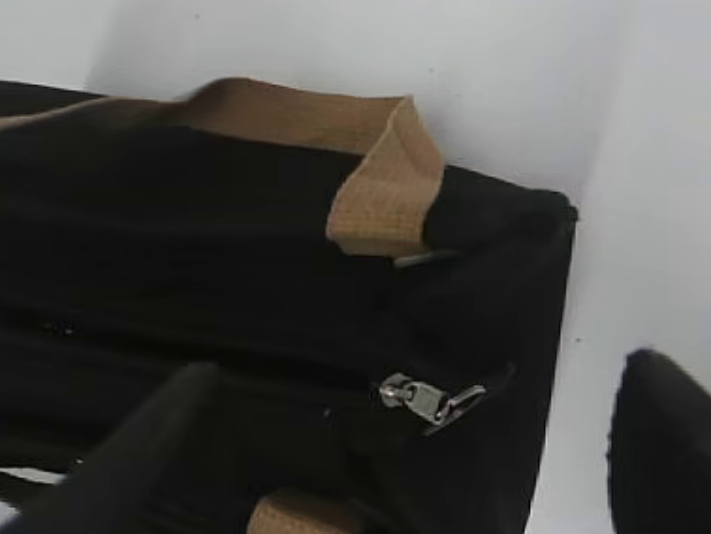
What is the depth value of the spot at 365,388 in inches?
9.5
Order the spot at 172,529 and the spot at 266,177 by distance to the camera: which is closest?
spot at 172,529
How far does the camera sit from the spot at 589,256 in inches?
16.3
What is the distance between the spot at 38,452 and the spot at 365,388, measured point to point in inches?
3.8
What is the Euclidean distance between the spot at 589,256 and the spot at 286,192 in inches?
7.2
